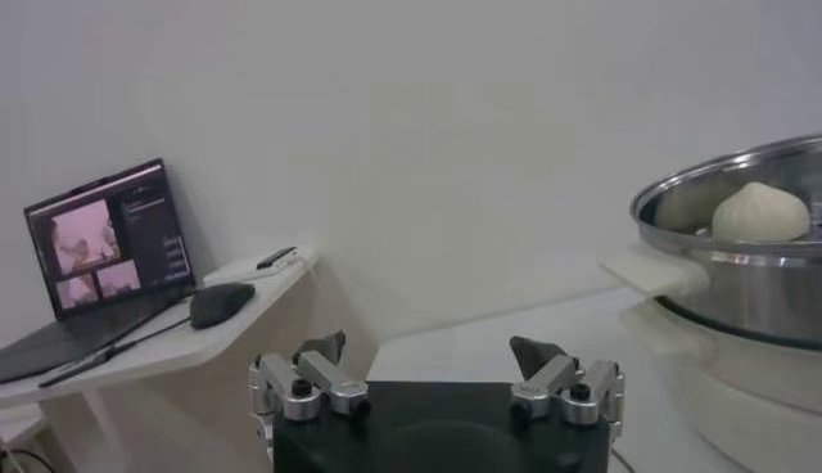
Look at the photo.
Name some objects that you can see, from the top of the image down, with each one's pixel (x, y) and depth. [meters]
white steamed bun: [759, 212], 0.403 m
black laptop: [111, 251], 0.821 m
white power strip: [243, 270], 0.729 m
silver steamer pot: [772, 293], 0.274 m
black computer mouse: [211, 306], 0.543 m

